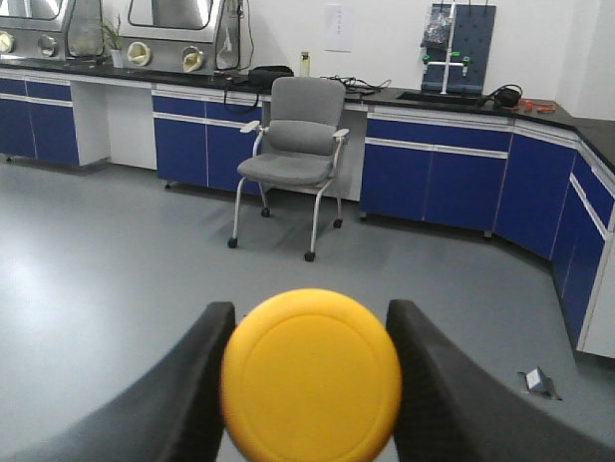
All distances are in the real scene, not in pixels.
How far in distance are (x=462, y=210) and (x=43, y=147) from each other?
9.930ft

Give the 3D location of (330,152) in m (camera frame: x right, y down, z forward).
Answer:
(0.135, -0.461, 2.866)

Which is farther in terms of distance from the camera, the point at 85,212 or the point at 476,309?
the point at 85,212

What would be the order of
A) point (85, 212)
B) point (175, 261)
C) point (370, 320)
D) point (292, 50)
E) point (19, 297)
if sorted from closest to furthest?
point (370, 320) → point (19, 297) → point (175, 261) → point (85, 212) → point (292, 50)

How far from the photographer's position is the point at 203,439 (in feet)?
0.293

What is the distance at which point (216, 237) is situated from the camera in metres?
2.775

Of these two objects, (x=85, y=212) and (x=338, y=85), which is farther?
(x=85, y=212)

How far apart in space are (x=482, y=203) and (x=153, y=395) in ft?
9.772

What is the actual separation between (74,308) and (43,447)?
221.4 centimetres

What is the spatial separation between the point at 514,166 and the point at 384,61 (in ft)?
4.164

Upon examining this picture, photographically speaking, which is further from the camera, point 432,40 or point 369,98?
point 432,40

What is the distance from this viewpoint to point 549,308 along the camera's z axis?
224.2 cm

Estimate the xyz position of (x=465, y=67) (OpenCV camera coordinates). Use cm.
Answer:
(104.4, -107.9, 323.1)

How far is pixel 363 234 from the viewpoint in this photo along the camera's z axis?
292.9 centimetres

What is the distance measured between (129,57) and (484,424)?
377.0cm

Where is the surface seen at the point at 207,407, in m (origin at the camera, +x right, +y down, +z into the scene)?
(-0.018, 0.032, 0.091)

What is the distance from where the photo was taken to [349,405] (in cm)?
9.5

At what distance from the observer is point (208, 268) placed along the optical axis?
2.429m

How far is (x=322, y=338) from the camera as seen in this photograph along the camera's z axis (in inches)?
3.84

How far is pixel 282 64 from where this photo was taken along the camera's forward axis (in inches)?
145.17

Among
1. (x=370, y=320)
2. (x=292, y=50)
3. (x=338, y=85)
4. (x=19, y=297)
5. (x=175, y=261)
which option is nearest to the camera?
(x=370, y=320)

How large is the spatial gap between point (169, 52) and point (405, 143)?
1701 millimetres

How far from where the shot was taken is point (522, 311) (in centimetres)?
221.5
